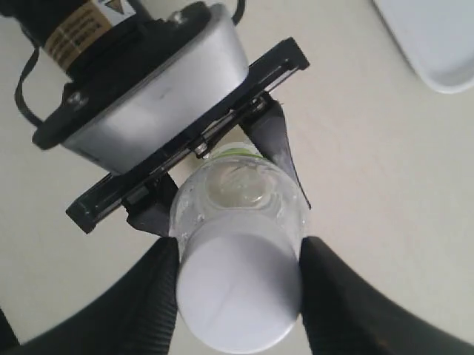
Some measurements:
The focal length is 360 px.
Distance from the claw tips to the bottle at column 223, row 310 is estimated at 4.5 centimetres.
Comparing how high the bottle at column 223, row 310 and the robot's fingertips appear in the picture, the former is lower.
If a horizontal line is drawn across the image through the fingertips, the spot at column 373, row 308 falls below it.
